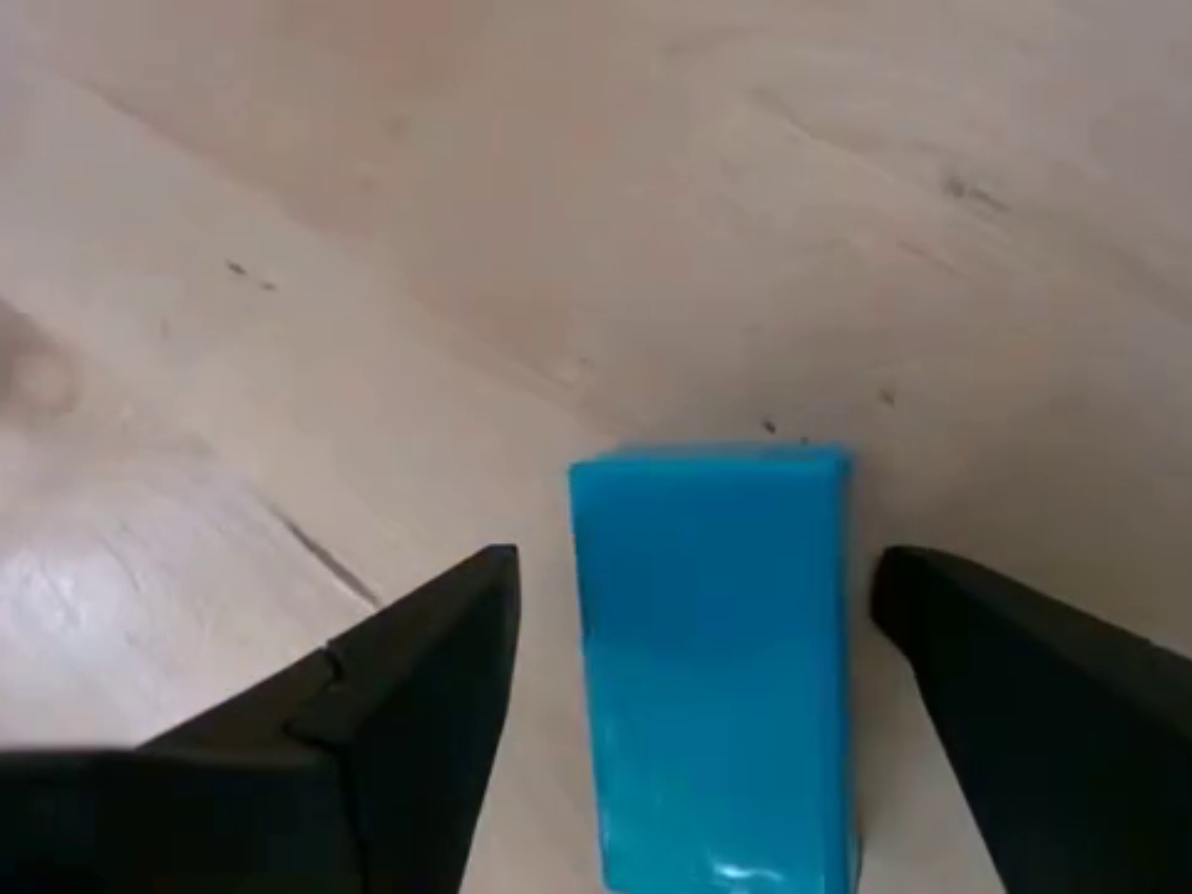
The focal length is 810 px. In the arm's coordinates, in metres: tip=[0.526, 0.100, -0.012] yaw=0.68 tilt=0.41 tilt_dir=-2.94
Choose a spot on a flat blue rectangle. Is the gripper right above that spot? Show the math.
Flat blue rectangle: at (711, 659)
Where the gripper would land: (725, 576)
Gap right in the image ≈ 0.003 m
Gap up in the image ≈ -0.004 m
Image right, in the arm's axes = (cos(yaw), sin(yaw)) = (cos(0.68), sin(0.68)) = (0.778, 0.629)
Image up, in the arm's axes = (-sin(yaw), cos(yaw)) = (-0.629, 0.778)
Move = gap right · image right + gap up · image up = 0.003 · (0.778, 0.629) + (-0.004) · (-0.629, 0.778) = (0.005, -0.001) m
Goal = tip + move = (0.526, 0.100) + (0.005, -0.001) = (0.531, 0.099) m
Distance to move = √(0.005² + (-0.001)²) = 0.005 m
Lined up (within 0.02 m)? 0.005 < 0.02, so yes
